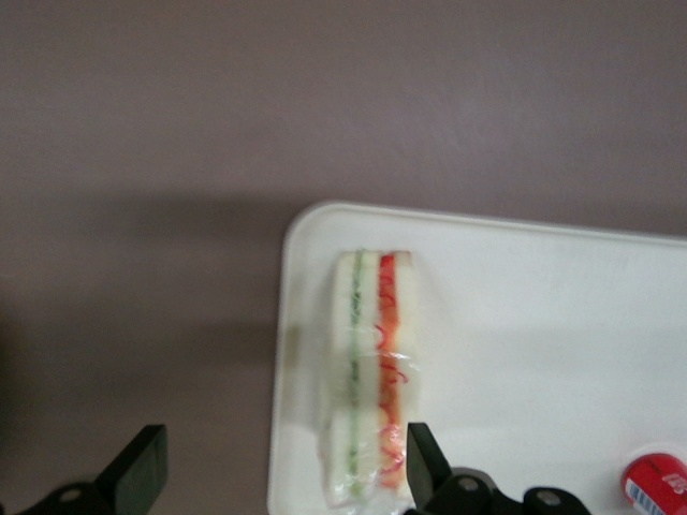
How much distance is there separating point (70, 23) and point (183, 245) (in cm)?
14.7

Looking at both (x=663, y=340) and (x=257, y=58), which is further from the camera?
(x=663, y=340)

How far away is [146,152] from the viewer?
266mm

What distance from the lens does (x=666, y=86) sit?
257mm

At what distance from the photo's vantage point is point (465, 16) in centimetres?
24.9

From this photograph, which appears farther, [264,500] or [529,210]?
[264,500]

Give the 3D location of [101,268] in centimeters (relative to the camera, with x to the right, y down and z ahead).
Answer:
(-16.8, 0.4, 28.3)

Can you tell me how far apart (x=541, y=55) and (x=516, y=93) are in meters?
0.026

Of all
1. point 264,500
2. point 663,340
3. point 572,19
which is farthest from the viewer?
point 264,500

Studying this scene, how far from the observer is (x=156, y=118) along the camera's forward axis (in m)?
0.262

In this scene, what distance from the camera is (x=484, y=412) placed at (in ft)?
0.996

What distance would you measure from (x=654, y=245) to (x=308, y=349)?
244 millimetres

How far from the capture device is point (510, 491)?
12.52 inches

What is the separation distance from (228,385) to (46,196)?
0.176 meters

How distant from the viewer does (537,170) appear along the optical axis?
0.268 metres

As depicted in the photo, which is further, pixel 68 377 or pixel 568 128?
pixel 68 377

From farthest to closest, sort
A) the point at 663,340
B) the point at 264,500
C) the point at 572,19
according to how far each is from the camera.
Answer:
1. the point at 264,500
2. the point at 663,340
3. the point at 572,19

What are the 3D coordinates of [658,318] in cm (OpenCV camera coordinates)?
(21.7, 3.9, 28.8)

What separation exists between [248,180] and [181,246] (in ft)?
0.210

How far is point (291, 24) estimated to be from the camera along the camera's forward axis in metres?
0.250

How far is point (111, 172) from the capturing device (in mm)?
269

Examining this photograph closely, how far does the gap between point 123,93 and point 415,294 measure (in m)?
0.222

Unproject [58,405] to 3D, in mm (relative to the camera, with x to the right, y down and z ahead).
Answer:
(-213, 105, 306)
